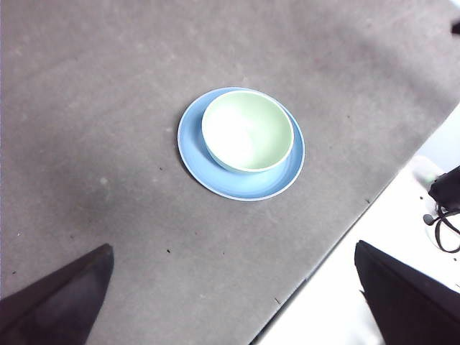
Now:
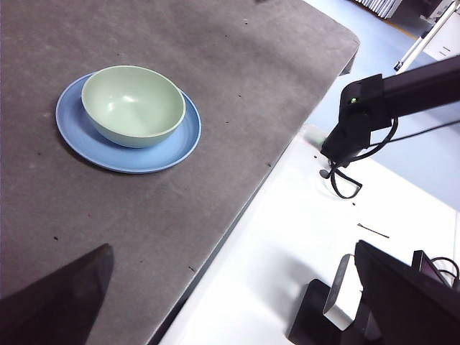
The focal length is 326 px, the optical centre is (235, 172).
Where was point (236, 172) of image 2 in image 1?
[332, 206]
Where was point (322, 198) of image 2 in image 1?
[420, 247]
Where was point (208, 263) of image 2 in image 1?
[292, 297]
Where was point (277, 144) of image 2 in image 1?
[381, 177]
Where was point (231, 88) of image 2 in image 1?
[341, 106]
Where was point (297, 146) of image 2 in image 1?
[402, 182]
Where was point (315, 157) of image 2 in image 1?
[421, 197]
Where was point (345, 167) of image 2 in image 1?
[453, 216]
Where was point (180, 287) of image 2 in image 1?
[265, 316]
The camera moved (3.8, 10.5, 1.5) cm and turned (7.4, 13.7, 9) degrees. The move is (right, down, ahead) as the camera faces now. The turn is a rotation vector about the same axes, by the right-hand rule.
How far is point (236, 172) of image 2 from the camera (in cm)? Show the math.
Match in image 1: (332, 206)
Lens distortion: small
Corrected for the turn = (332, 206) rotated by (-7.4, -13.7, -9) degrees = (260, 238)
Shift in y = 238 - 172 = 66 px
Pixels from centre = 238 - 172 = 66 px
Depth = (focal length × move down - pixels from centre × move ahead) / shift = (326 × 10.5 - 66 × 1.5) / 66 = (3423 - 99) / 66 = 3324 / 66 = 50.4 cm
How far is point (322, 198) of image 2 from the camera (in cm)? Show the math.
Match in image 1: (420, 247)
Lens distortion: small
Corrected for the turn = (420, 247) rotated by (-7.4, -13.7, -9) degrees = (343, 260)
Shift in y = 260 - 198 = 62 px
Pixels from centre = 260 - 172 = 88 px
Depth = (focal length × move down - pixels from centre × move ahead) / shift = (326 × 10.5 - 88 × 1.5) / 62 = (3423 - 132) / 62 = 3291 / 62 = 53.1 cm
